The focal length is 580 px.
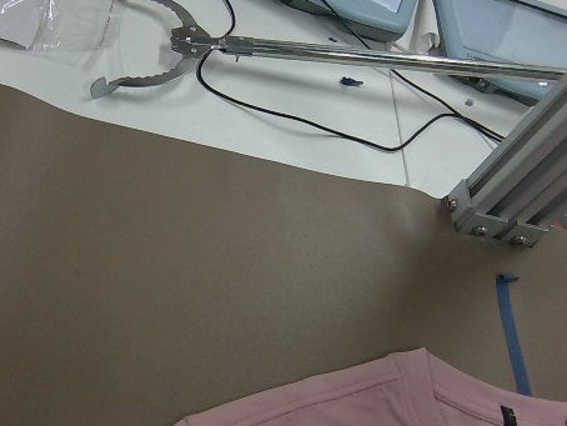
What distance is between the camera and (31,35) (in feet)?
1.810

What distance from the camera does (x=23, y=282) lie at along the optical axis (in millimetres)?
298

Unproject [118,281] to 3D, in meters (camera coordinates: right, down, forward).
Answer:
(-0.092, 0.038, 0.316)

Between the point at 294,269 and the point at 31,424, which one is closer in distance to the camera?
the point at 31,424

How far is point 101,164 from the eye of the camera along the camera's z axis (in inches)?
14.12

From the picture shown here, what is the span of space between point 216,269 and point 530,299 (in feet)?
0.732

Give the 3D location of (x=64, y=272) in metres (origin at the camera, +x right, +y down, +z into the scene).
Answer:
(-0.119, 0.033, 0.309)

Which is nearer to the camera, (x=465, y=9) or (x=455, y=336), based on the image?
(x=455, y=336)

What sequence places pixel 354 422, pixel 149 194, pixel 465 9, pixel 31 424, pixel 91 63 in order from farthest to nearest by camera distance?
1. pixel 465 9
2. pixel 91 63
3. pixel 149 194
4. pixel 354 422
5. pixel 31 424

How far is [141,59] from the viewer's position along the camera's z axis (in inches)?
23.03

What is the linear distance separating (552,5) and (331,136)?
0.580 meters

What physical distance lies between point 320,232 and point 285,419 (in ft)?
0.417

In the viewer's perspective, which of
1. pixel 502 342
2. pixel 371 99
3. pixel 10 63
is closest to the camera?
pixel 502 342

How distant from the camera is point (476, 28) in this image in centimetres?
78.0

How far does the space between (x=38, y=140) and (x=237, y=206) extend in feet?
0.433

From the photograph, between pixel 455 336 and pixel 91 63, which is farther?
pixel 91 63

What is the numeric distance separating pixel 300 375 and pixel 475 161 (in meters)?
0.423

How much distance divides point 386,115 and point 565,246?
0.864 ft

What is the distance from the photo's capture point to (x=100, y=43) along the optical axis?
0.578 m

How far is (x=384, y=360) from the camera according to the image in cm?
34.4

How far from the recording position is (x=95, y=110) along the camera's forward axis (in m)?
0.525

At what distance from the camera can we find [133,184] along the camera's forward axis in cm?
35.8

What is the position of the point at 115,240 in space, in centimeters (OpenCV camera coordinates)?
(-9.7, 1.6, 33.1)
